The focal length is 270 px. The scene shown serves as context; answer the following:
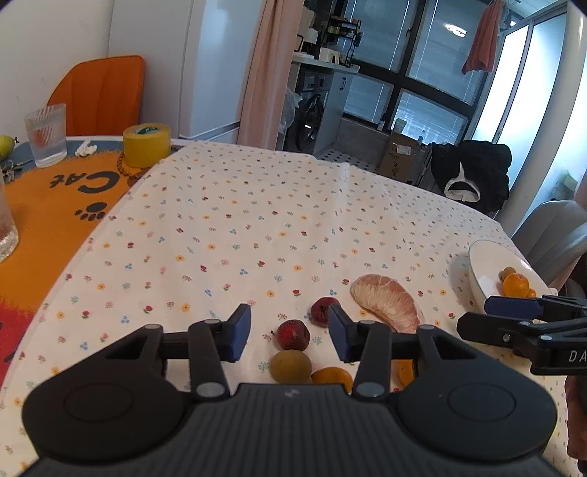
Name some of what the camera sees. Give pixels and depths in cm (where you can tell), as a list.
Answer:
- tall glass (6, 228)
- orange (332, 378)
- green fruit (291, 365): 16.9 cm

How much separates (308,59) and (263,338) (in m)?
1.59

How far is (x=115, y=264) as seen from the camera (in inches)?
8.43

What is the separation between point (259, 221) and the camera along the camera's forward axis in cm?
31.1

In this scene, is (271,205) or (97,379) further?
(271,205)

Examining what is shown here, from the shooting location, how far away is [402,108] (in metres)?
2.35

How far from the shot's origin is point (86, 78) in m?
0.66

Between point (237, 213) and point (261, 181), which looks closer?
point (237, 213)

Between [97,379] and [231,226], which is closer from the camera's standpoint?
[97,379]

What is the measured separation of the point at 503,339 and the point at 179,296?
23.3 centimetres

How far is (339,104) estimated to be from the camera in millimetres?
2291

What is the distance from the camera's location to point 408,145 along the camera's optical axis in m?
2.23

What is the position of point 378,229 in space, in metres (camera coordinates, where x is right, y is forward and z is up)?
(0.117, 0.354, 0.021)

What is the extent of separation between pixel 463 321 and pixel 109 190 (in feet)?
1.36

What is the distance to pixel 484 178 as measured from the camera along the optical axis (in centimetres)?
97.8

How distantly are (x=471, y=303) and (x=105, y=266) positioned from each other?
402 millimetres

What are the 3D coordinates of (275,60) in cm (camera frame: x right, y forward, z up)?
(-6.6, 96.4, 78.5)

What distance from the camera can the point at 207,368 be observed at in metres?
0.07
